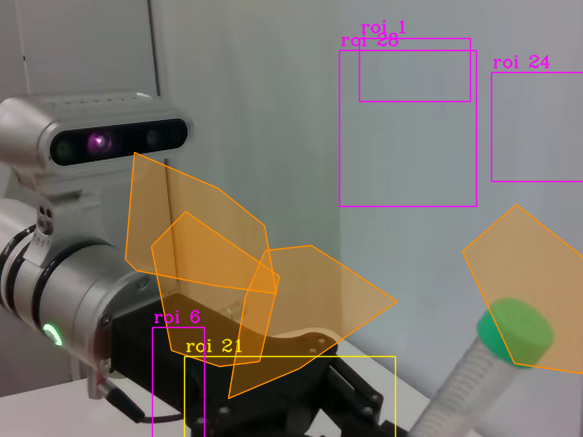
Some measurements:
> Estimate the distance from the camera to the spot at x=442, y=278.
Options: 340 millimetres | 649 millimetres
649 millimetres
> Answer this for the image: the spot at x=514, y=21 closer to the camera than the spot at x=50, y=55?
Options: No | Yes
Yes
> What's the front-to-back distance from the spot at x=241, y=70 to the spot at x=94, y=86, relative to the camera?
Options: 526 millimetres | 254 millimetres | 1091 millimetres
526 millimetres
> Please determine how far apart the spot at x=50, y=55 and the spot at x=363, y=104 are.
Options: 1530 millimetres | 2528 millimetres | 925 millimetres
1530 millimetres
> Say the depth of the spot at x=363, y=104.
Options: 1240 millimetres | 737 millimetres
737 millimetres
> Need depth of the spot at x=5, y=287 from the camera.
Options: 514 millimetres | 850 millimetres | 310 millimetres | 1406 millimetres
310 millimetres
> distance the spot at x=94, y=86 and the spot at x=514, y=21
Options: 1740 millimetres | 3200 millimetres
1740 millimetres
